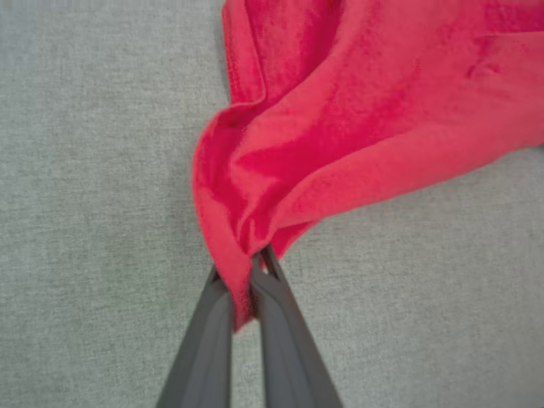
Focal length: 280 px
**Question:** Quick one: depth of the spot at pixel (0, 313)? No need to be exact. Tell me briefly.
**Answer:** Estimated at 10 cm.

**Question:** between the spot at pixel (397, 297) and the spot at pixel (223, 153) which is further from camera
Answer in a sentence.
**Answer:** The spot at pixel (397, 297) lies farther out.

**Question:** How far is the spot at pixel (52, 39) from me, looking through this camera? No need to be exact. Tell me briefly.
**Answer:** Approximately 12 cm.

**Question:** Depth reading at the spot at pixel (95, 217)? No need to be exact. Answer in a sentence.
**Answer:** It's about 11 cm away.

**Question:** Which is closer: the spot at pixel (119, 17), the spot at pixel (111, 339)? Tell me briefly.
**Answer:** Should be the spot at pixel (111, 339).

**Question:** What distance is there between the spot at pixel (95, 217) and the spot at pixel (111, 339)? No need to be exact. Tell me briefly.
**Answer:** ~5 cm

**Question:** Length of the straight line joining the spot at pixel (223, 153) and the spot at pixel (0, 313)? No need to be exact. Answer in a sentence.
**Answer:** It's about 11 cm.

